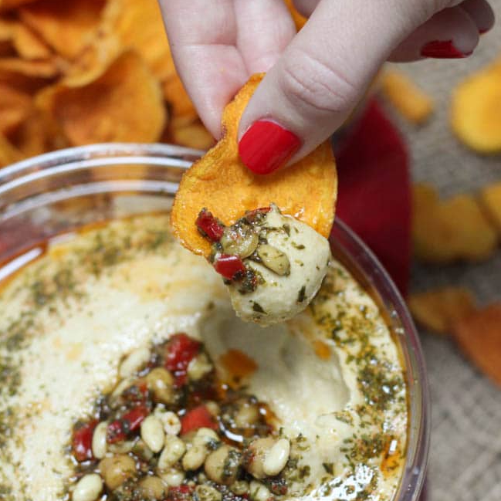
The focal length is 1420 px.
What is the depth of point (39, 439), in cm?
33.9
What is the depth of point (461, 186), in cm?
48.7
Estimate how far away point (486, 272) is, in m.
0.466
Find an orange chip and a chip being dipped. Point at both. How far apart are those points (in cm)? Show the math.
Orange chip: pixel (248, 187), depth: about 32.3 cm
Chip being dipped: pixel (259, 223), depth: about 30.9 cm
Offset in the image plane: about 0.9 cm
Depth offset = 32.3 - 30.9 = 1.4 cm
Distance = sqrt(offset in the image plane^2 + depth offset^2) = sqrt(0.9^2 + 1.4^2) = 1.7 cm
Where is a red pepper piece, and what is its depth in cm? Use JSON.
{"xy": [180, 355], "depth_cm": 34.7}
